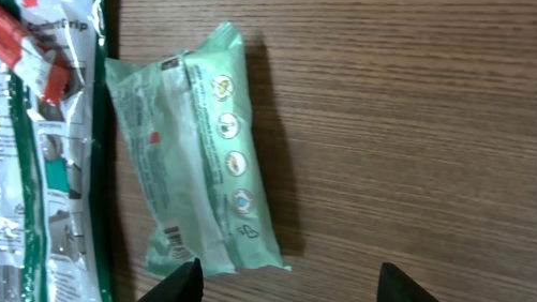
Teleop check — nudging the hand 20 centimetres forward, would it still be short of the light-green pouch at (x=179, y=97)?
Nope.
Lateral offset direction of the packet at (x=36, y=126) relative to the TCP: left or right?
Left.
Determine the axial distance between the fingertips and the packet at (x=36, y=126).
Around 145 millimetres.
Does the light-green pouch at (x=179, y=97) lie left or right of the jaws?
Left.
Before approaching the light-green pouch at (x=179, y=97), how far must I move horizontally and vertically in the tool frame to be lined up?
56 millimetres to the left, 23 millimetres up.
